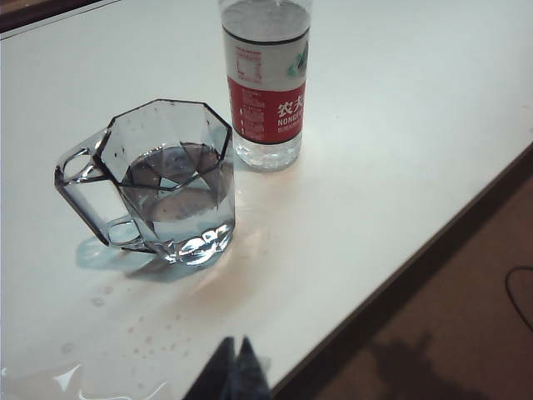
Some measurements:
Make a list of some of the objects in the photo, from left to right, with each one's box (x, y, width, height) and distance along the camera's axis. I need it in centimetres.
clear glass mug: [55, 99, 180, 166]; 27.4 cm
plastic water bottle: [219, 0, 92, 171]; 26.7 cm

